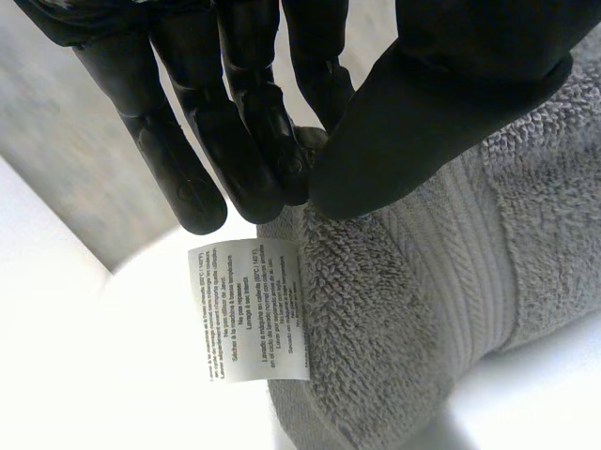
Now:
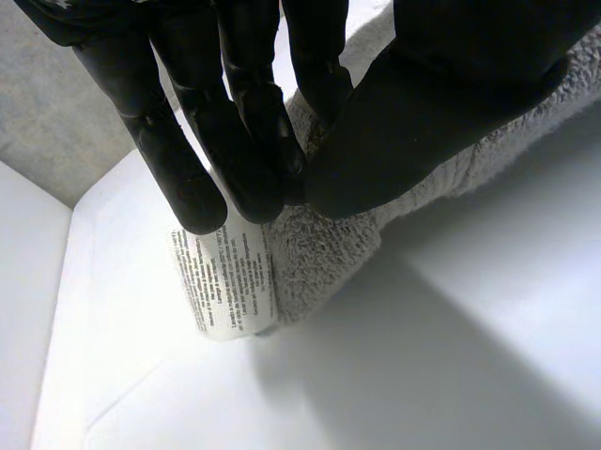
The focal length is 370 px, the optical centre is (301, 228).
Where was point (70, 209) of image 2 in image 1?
[109, 271]
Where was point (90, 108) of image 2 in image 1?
[152, 183]
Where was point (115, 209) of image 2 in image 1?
[151, 288]
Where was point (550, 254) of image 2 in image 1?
out of view
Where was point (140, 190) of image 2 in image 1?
[178, 275]
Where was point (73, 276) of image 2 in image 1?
[92, 354]
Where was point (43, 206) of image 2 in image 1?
[86, 269]
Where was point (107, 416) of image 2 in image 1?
out of view
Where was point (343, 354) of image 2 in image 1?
out of view
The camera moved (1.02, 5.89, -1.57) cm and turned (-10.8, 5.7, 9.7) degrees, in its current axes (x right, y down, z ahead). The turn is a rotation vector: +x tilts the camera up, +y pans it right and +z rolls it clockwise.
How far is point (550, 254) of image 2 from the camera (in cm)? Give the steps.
In image 1: out of view, so can't triangulate
Depth: about 19.3 cm
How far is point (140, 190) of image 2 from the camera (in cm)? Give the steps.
In image 1: (178, 275)
Lens distortion: small
Corrected for the turn = (178, 275) rotated by (10.8, -5.7, -9.7) degrees = (142, 229)
Disparity in y = 229 - 190 = 39 px
Pixels from centre = 229 - 228 = 1 px
Depth = (focal length * move down - pixels from centre * move ahead) / disparity = (370 * 5.89 - 1 * (-1.57)) / 39 = (2179.3 - (-1.57)) / 39 = 2180.87 / 39 = 55.9 cm
